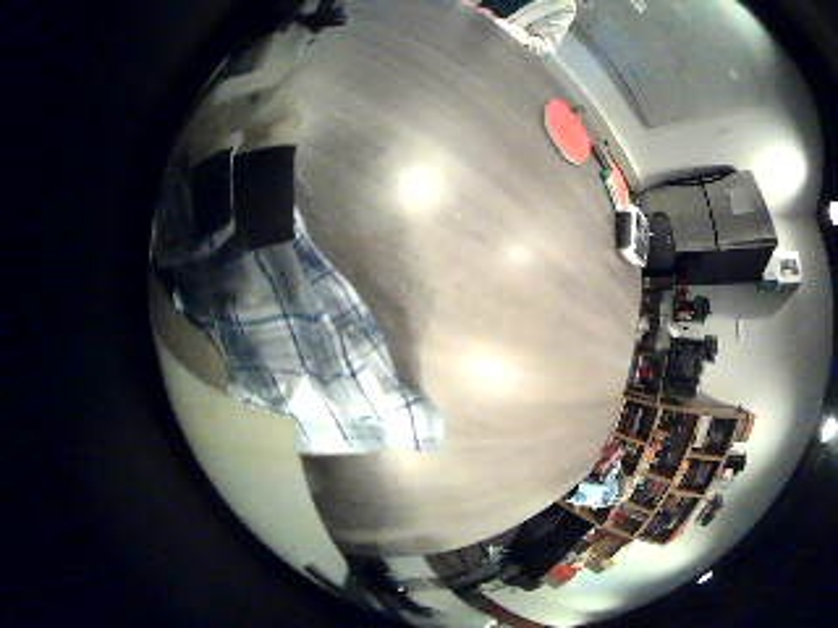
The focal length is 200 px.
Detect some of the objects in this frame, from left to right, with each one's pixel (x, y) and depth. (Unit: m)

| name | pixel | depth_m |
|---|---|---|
| red round disc | [566, 129] | 0.360 |
| wooden shelf | [635, 396] | 1.481 |

